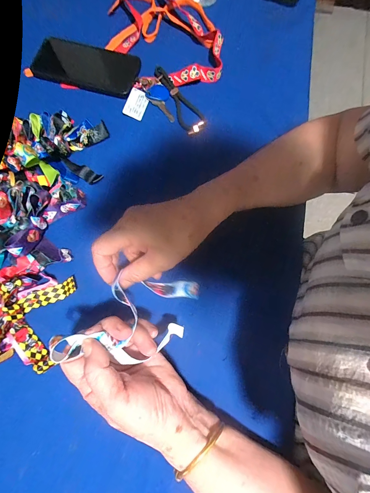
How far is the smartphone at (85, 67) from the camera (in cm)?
40.4
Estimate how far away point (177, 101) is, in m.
0.389
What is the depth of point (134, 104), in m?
0.388
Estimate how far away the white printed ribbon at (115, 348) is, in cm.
27.6
